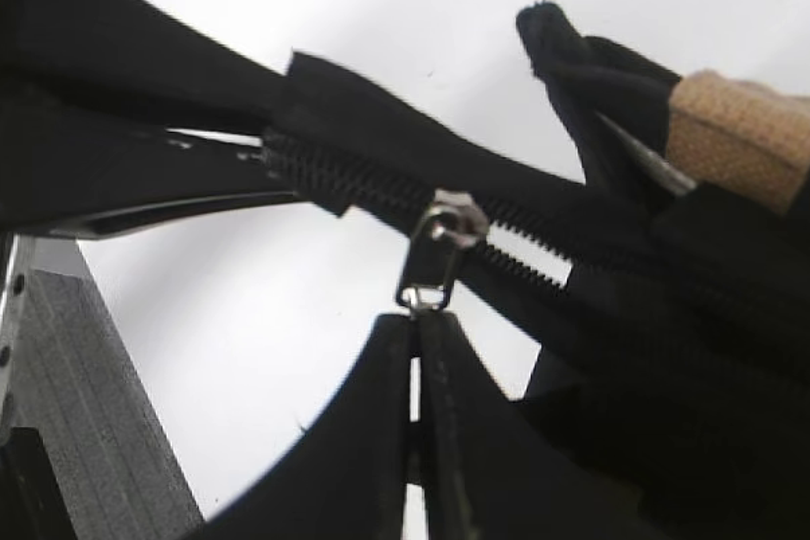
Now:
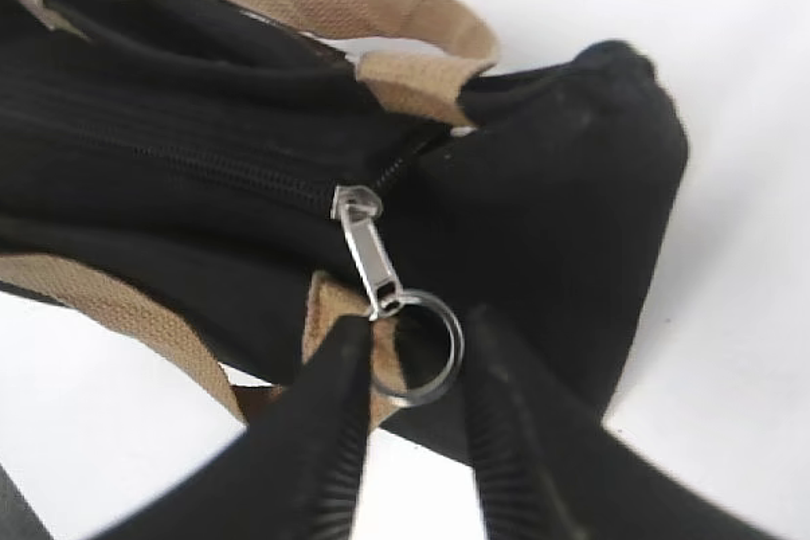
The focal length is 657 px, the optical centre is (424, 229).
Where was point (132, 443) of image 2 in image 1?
out of view
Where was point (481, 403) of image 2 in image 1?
on the gripper
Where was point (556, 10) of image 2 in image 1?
out of view
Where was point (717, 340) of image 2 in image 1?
out of view
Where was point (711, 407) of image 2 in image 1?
out of view
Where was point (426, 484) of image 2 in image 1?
out of view
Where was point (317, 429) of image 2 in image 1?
on the gripper
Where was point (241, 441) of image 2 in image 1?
on the gripper
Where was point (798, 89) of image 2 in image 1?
out of view
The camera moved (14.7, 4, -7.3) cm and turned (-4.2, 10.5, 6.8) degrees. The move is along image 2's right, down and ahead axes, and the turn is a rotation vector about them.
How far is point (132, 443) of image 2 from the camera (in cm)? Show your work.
Same point in image 1: out of view, so can't triangulate
Depth by eye ~ 37.9 cm
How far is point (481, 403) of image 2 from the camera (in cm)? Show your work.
Same point in image 1: it moves with the camera, so can't triangulate
Depth by eye ~ 9.8 cm
